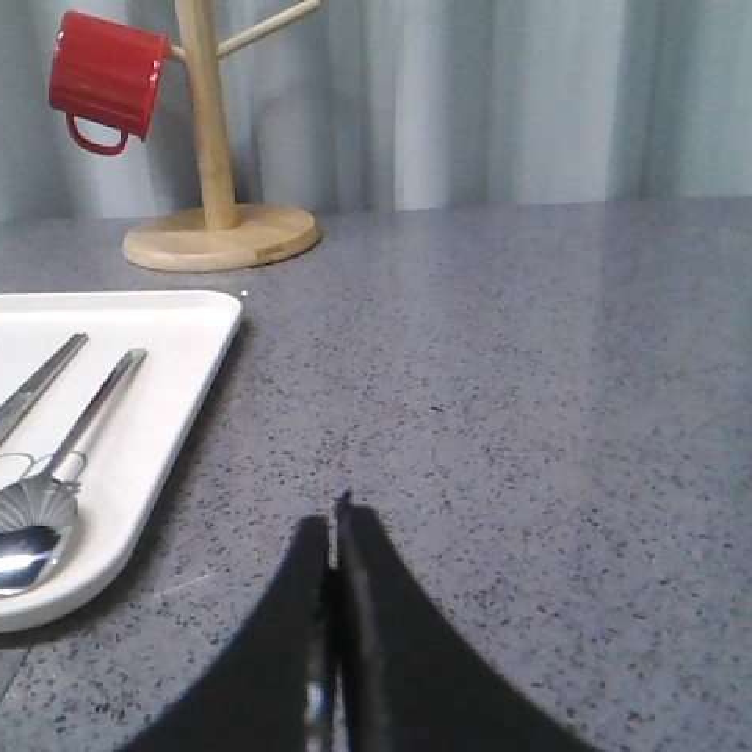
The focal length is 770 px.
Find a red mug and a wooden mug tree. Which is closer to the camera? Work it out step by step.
Red mug: at (107, 61), depth ≈ 49.6 cm
Wooden mug tree: at (226, 234), depth ≈ 57.5 cm
Depths: 49.6 < 57.5
Answer: red mug
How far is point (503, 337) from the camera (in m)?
0.41
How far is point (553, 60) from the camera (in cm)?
60.1
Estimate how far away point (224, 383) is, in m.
0.38
